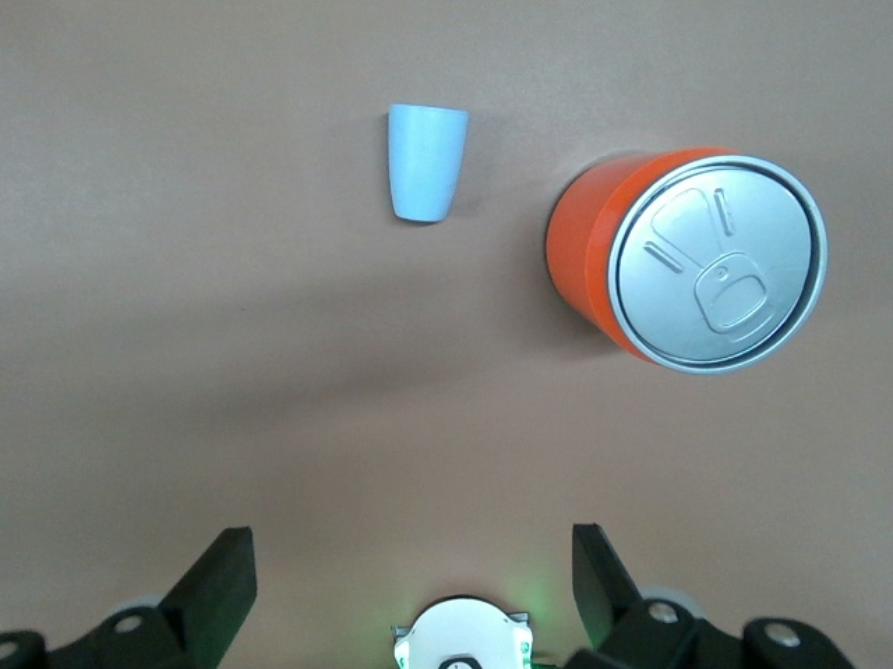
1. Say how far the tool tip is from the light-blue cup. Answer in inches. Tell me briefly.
The light-blue cup is 16.6 inches away.
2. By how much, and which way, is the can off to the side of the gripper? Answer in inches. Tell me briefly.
7.4 inches to the right, roughly.
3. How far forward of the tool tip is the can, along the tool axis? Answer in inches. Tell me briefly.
9.5 inches in the pointing direction.
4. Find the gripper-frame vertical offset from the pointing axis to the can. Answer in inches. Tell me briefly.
Estimate: 3.7 inches up.
